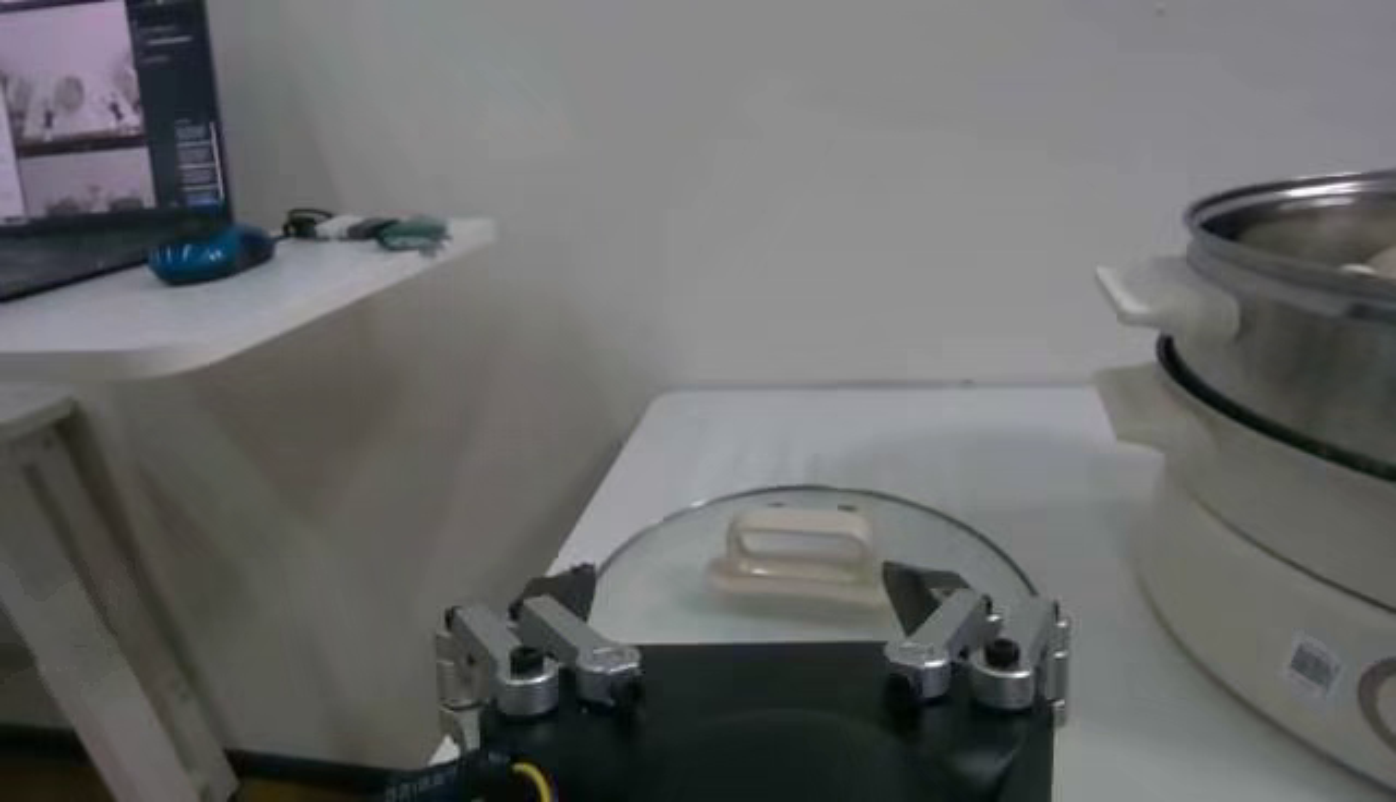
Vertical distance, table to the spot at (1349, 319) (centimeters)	20.0
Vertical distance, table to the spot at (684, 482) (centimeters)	0.0
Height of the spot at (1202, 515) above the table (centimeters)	8.5
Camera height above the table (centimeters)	30.0
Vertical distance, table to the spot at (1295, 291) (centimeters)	20.6
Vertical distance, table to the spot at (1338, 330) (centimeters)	19.5
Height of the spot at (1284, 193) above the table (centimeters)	21.3
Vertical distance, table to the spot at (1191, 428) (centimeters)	13.3
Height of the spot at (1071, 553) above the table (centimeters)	0.0
